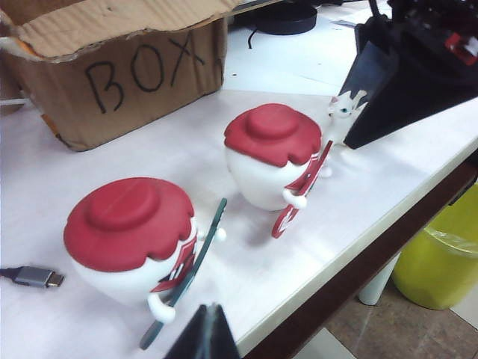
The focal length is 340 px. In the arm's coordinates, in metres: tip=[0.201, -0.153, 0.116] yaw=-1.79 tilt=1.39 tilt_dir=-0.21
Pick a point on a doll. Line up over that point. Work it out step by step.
Doll: pixel (345, 113)
Spot straight below the gripper: below the picture
Offset right in the picture ≈ 0.086 m
Offset up in the picture ≈ 0.203 m
Picture right, in the arm's axes = (cos(yaw), sin(yaw)) = (cos(-1.79), sin(-1.79)) = (-0.217, -0.976)
Picture up, in the arm's axes = (-sin(yaw), cos(yaw)) = (0.976, -0.217)
Move = offset right × picture right + offset up × picture up = 0.086 × (-0.217, -0.976) + 0.203 × (0.976, -0.217) = (0.179, -0.128) m
Target = tip + move = (0.201, -0.153) + (0.179, -0.128) = (0.380, -0.281) m
Distance to move = √(0.179² + (-0.128)²) = 0.220 m
Already lined up (within 0.02 m)? 0.220 ≥ 0.02, so no
